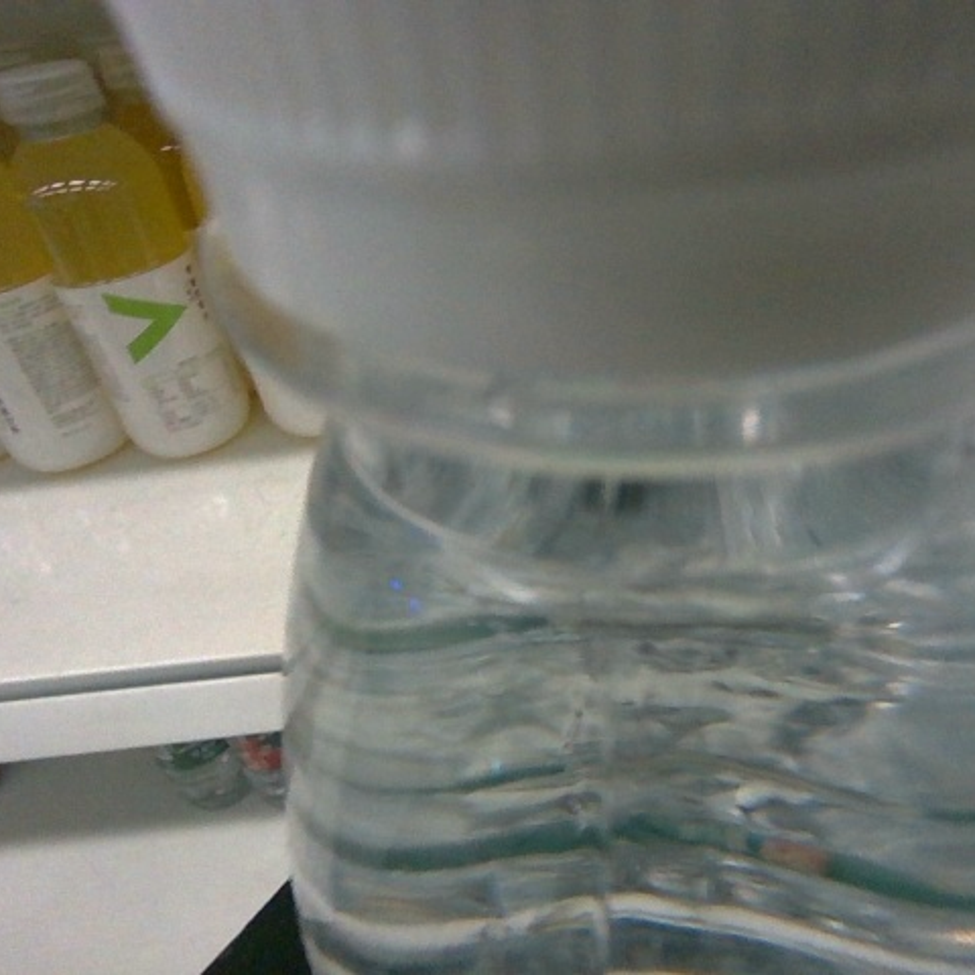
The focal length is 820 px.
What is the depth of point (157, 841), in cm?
60.4
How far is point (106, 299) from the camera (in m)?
0.371
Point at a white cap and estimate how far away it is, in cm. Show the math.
Location: (45, 92)
Edges: (42, 63), (53, 122)
Span in pixels = √((53 - 42)² + (122 - 63)²) = 60 px
Physical span ≈ 2.4 cm
Distance from the camera = focal length × physical span / span in pixels = 820 × 2.4 / 60 = 32.8 cm
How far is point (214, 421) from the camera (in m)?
0.423
